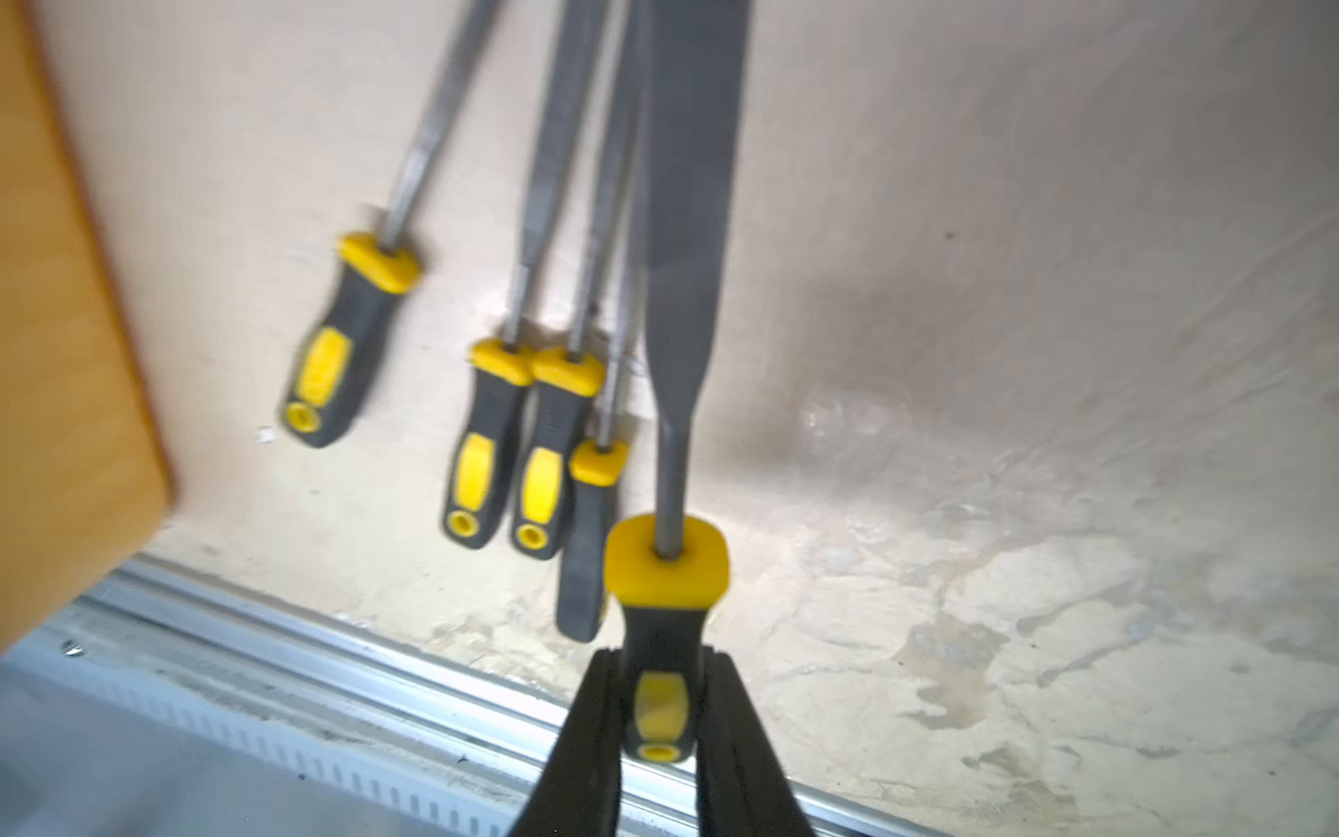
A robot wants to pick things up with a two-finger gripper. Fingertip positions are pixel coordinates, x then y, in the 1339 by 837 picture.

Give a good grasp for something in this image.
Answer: [[305, 269], [429, 365]]

